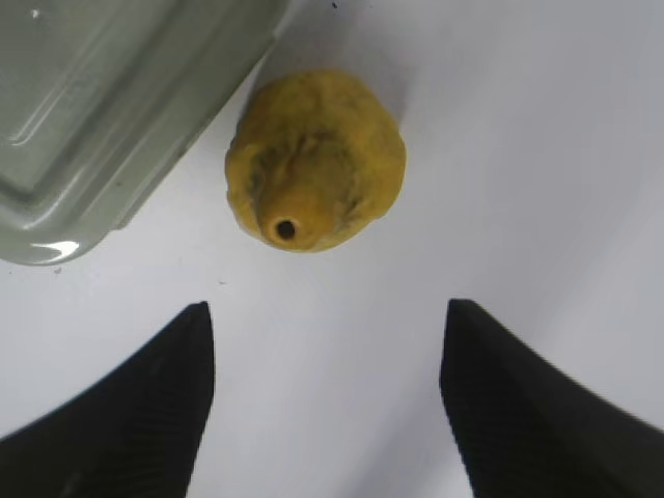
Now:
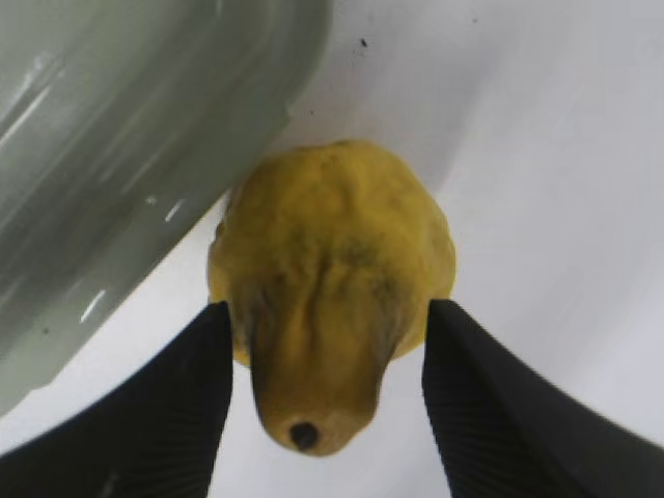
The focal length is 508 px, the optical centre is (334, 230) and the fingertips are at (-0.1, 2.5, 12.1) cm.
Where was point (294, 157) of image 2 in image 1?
[282, 79]
